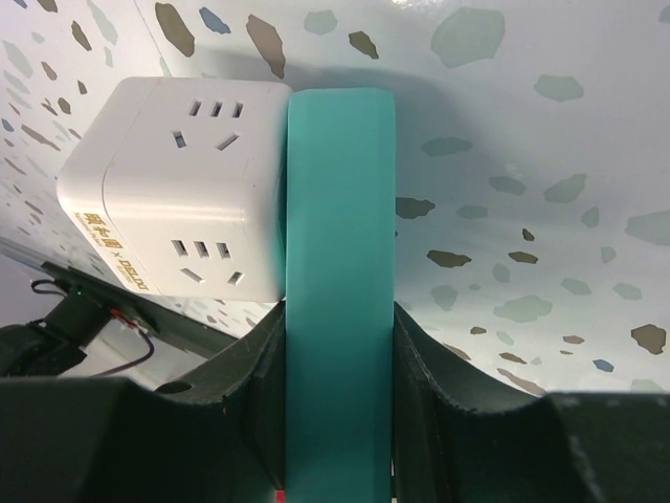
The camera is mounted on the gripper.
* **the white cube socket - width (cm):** 6
